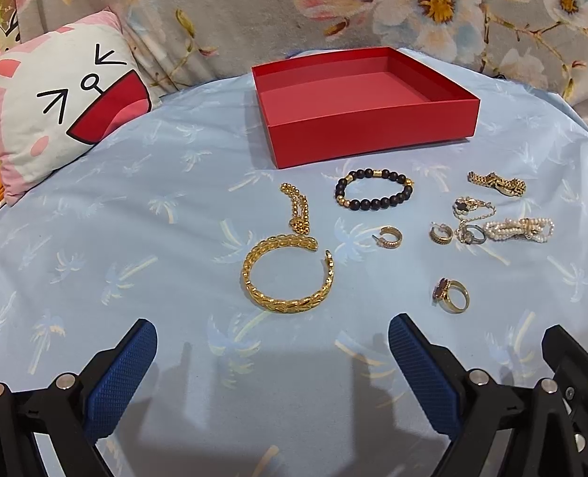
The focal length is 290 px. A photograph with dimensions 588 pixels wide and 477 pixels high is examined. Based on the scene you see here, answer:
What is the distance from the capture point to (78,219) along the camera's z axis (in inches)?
10.06

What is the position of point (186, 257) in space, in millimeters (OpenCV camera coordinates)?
(-78, 14, 201)

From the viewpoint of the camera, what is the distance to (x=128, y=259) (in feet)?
0.67

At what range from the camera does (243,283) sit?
7.11 inches

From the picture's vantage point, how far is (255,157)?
1.012 ft

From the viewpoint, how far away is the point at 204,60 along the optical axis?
1.643 ft

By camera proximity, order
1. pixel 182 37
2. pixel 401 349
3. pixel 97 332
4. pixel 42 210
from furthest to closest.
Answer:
pixel 182 37 → pixel 42 210 → pixel 97 332 → pixel 401 349

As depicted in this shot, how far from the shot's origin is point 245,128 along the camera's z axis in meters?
0.37

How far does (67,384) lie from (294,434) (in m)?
0.10

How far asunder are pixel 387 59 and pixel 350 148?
0.29 meters

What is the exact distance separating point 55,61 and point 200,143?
37.3 cm

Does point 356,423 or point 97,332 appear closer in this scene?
point 356,423

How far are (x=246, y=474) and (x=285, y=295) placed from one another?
0.10 m

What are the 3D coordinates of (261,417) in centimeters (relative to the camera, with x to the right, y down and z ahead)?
(-1.4, 8.5, 11.8)

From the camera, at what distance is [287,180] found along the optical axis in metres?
0.27

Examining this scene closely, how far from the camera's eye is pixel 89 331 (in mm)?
155

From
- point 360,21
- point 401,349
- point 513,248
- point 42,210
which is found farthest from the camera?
point 360,21

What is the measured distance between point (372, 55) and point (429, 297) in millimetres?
437

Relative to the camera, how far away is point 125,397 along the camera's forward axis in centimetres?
7.5

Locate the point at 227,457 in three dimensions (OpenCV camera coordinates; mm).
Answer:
(-28, 101, 103)

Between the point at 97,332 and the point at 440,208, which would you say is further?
the point at 440,208

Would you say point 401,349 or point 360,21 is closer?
point 401,349

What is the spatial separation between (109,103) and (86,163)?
127 mm
